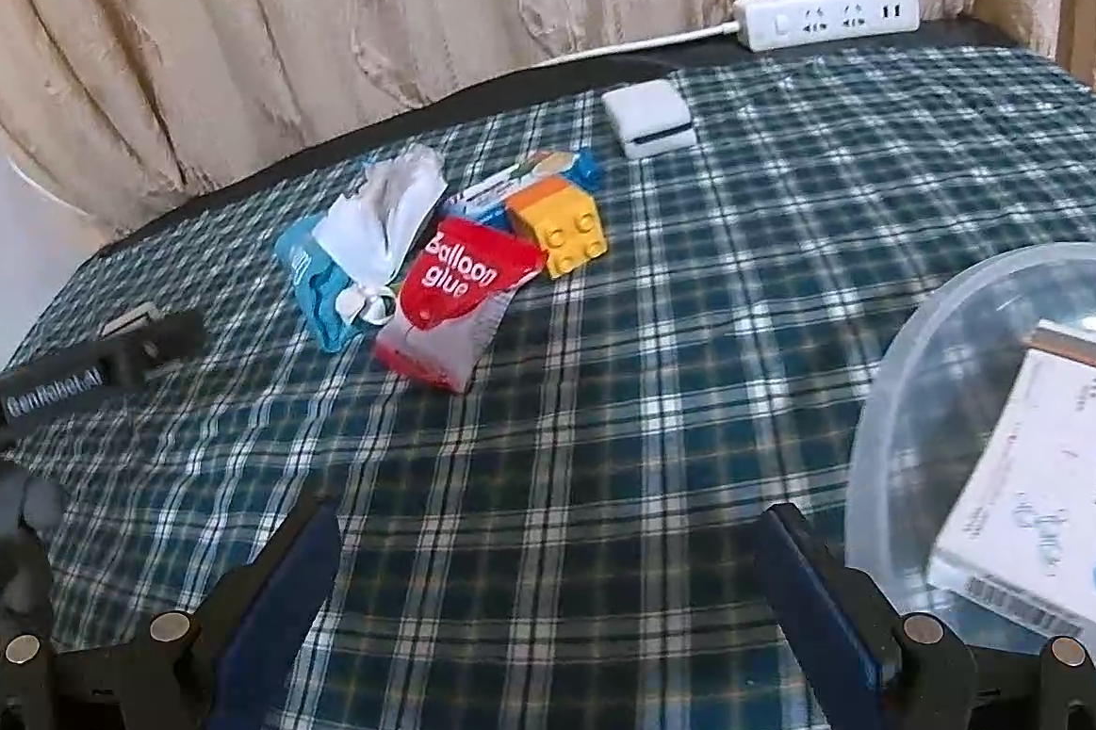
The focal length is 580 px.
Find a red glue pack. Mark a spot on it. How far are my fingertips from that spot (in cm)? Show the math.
Where the fingertips would meet: pixel (547, 506), depth ≈ 12.9 cm
Red glue pack: pixel (460, 283), depth ≈ 24.9 cm
Ahead = object depth - fingertip depth = 24.9 - 12.9 = 12.0 cm
Right of the fingertips ≈ -3.7 cm
Down from the fingertips ≈ -6.4 cm
Total distance = sqrt(ahead^2 + right^2 + down^2) = sqrt(12.0^2 + (-3.7)^2 + (-6.4)^2) = 14.1 cm
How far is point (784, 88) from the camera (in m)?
0.365
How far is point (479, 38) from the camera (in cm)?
48.7
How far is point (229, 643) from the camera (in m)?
0.064
